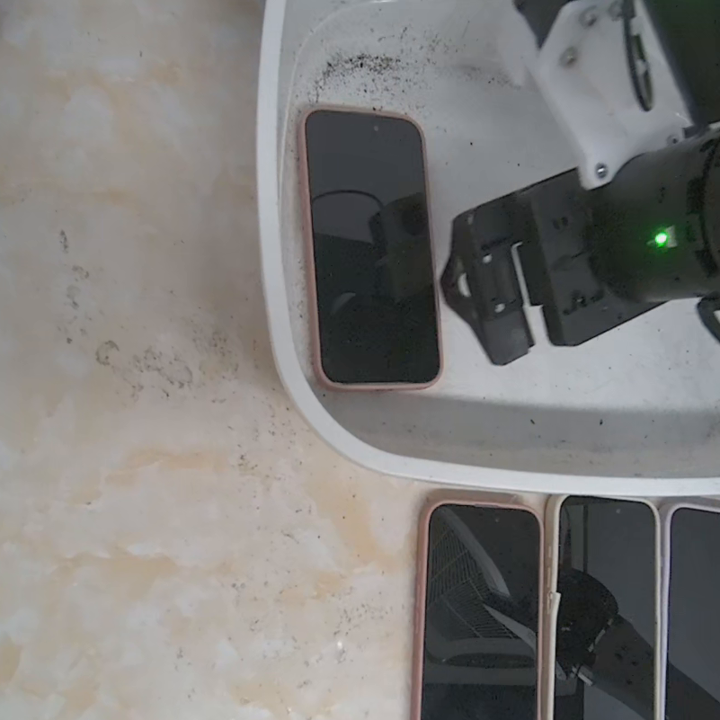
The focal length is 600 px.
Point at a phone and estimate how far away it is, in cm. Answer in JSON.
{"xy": [373, 271], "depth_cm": 32.9}
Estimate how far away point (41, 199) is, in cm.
29.6
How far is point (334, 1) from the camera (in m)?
0.33
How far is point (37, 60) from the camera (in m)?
0.30
